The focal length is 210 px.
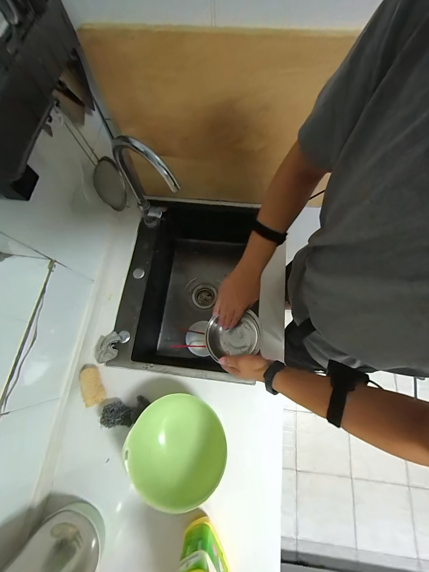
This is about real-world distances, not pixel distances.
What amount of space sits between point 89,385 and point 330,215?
0.69 m

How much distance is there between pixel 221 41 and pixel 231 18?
0.111ft

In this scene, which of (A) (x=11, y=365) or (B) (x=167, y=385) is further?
(B) (x=167, y=385)

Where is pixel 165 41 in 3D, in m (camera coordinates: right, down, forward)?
(-0.092, -0.460, 0.400)

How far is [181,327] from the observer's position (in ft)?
2.90

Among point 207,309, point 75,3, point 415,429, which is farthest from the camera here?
point 207,309

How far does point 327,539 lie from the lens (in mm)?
1098

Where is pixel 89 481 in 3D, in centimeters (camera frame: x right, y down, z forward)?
(-32.8, 51.3, 55.8)

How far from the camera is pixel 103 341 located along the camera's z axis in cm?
62.2

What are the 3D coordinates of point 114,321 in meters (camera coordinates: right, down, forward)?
(-0.312, 0.109, 0.661)

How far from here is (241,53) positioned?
16.98 inches

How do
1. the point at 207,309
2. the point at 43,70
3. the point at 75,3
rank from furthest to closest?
the point at 207,309 → the point at 75,3 → the point at 43,70

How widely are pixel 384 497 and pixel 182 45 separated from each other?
194.6cm

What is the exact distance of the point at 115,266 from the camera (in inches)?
28.88

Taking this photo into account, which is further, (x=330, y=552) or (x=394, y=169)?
(x=330, y=552)

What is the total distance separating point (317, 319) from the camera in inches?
16.81

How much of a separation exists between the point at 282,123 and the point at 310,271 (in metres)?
0.40

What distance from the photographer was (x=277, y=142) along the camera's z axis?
57.7 cm

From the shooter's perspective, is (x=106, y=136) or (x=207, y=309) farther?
(x=207, y=309)

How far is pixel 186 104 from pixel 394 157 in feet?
1.60

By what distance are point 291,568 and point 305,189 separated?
165.1 cm

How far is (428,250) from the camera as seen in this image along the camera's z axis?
0.19 m

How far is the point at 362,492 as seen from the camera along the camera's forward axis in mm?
1120
